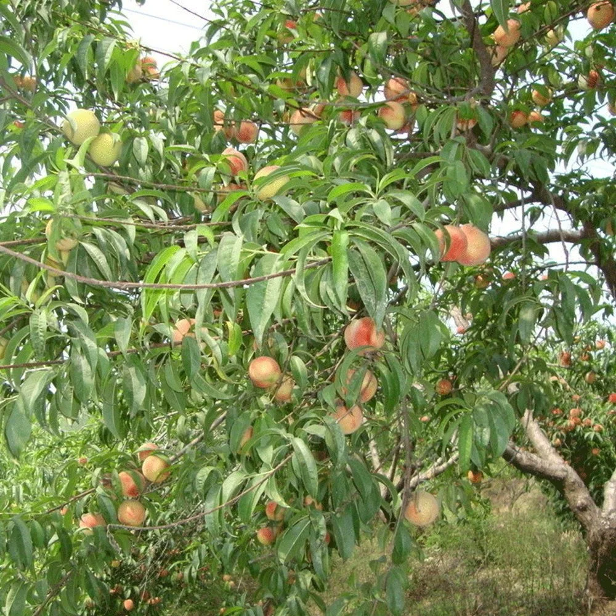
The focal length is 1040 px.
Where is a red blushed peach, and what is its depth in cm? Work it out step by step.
Pixel: (475, 246)
Edges: (474, 225), (474, 265)
Span in pixels = 265 - 225 = 40 px
True span ≈ 7.2 cm
Depth = focal length * true span / span in pixels = 1040 * 7.2 / 40 = 187.2 cm
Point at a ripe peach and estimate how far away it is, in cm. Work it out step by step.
Pixel: (363, 335)
Edges: (344, 331), (384, 339)
Span in pixels = sqrt((384 - 344)^2 + (339 - 331)^2) = 41 px
True span ≈ 7.2 cm
Depth = focal length * true span / span in pixels = 1040 * 7.2 / 41 = 182.6 cm
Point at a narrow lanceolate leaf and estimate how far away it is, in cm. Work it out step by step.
Pixel: (263, 294)
Edges: (257, 342), (271, 254)
Span in pixels = sqrt((271 - 257)^2 + (342 - 254)^2) = 89 px
True span ≈ 12.3 cm
Depth = focal length * true span / span in pixels = 1040 * 12.3 / 89 = 143.7 cm
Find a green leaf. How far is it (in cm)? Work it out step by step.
Pixel: (305, 466)
Edges: (295, 438), (315, 498)
Span in pixels = sqrt((315 - 295)^2 + (498 - 438)^2) = 63 px
True span ≈ 10.5 cm
Depth = focal length * true span / span in pixels = 1040 * 10.5 / 63 = 173.3 cm
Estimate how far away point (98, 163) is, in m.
2.04
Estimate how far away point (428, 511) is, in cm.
215.3
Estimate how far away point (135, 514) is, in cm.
230.0
